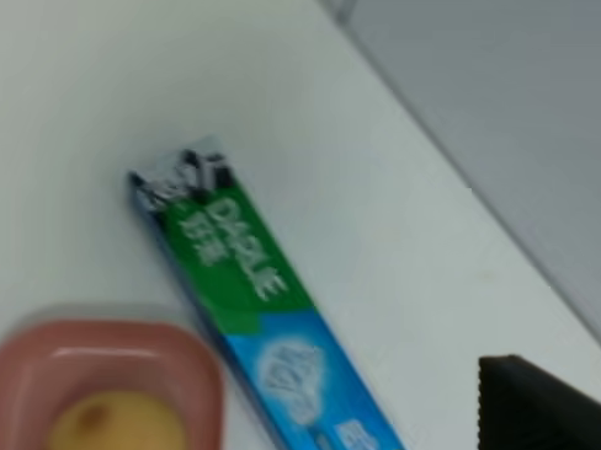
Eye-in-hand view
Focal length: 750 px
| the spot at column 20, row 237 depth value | 43 centimeters |
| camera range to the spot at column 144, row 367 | 41 centimeters |
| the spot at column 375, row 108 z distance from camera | 50 centimeters |
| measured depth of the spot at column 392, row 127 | 50 centimeters |
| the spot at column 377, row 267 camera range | 46 centimeters |
